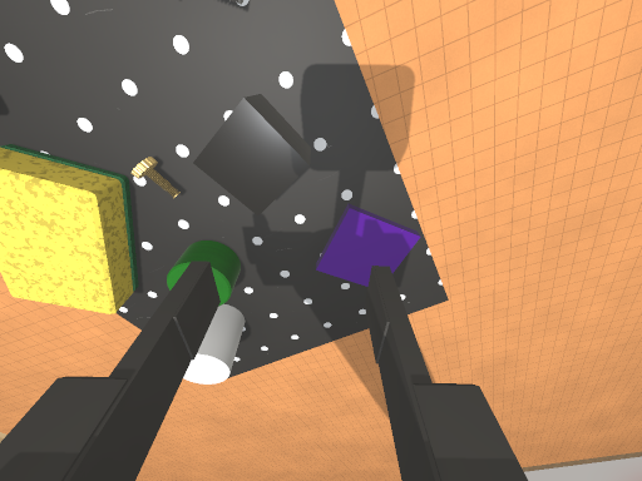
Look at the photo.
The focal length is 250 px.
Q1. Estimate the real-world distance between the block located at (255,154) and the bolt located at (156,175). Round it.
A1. 7 cm

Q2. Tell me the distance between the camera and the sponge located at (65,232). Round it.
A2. 14 cm

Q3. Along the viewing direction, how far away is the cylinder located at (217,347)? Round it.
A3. 18 cm

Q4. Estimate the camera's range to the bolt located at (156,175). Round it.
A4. 14 cm

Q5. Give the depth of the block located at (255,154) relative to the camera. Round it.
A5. 11 cm

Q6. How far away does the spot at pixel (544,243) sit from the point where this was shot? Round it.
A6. 19 cm

